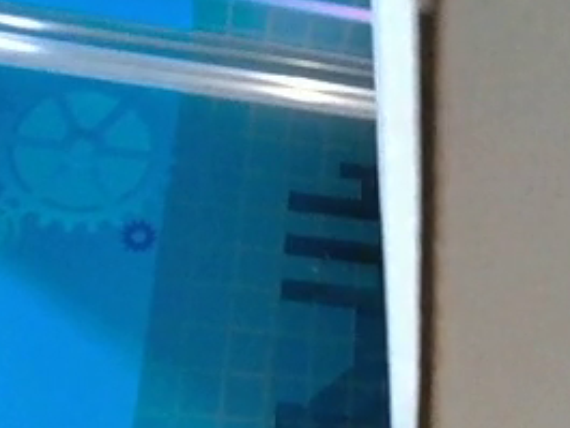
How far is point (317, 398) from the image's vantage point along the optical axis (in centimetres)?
69.5

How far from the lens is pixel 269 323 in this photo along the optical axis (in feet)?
2.363

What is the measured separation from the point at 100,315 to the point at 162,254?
7.3 centimetres

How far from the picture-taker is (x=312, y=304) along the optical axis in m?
0.731

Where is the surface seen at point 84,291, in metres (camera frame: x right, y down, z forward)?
(-0.162, 0.065, 0.719)

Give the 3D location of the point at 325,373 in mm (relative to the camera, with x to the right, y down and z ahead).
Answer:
(35, 135, 705)

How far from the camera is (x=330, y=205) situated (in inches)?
30.48

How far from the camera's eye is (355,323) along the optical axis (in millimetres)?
727

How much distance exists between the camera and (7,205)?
2.442 ft

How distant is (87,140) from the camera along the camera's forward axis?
778 millimetres

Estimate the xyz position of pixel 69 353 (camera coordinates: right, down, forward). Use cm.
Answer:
(-17.0, 11.3, 69.5)

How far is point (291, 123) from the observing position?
0.807m

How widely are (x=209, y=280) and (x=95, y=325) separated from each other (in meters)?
0.099

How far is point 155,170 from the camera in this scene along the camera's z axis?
77.2cm
